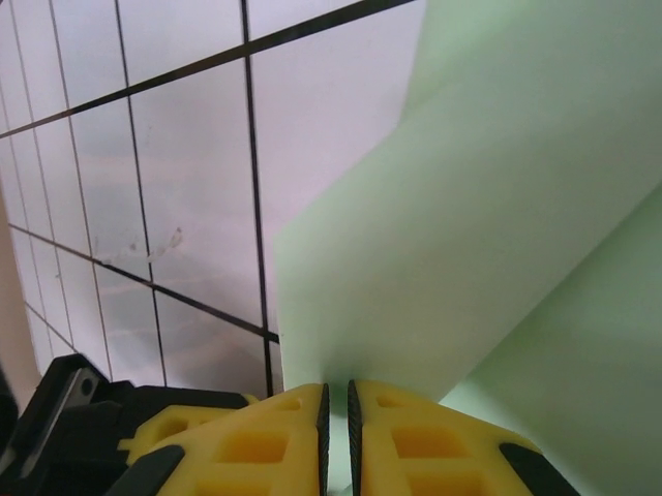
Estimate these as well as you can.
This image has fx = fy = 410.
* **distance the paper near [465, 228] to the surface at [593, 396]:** 0.04m.
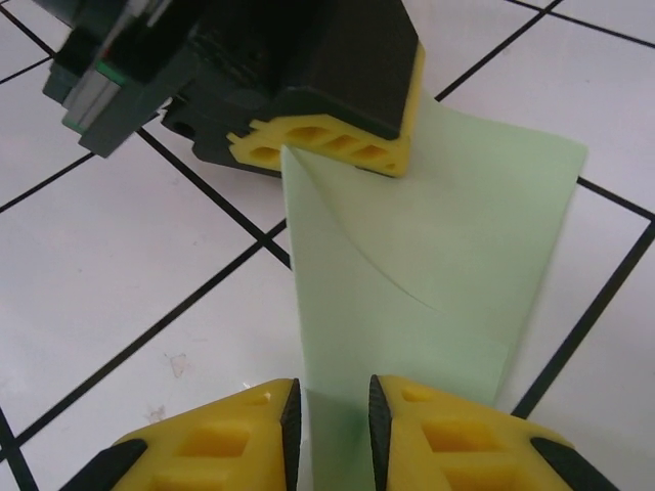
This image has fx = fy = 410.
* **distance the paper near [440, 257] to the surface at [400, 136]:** 0.05m.
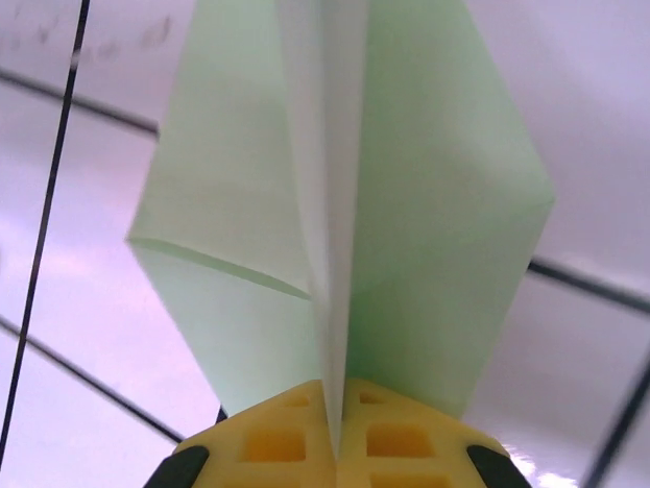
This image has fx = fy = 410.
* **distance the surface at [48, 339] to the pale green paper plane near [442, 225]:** 0.16m.
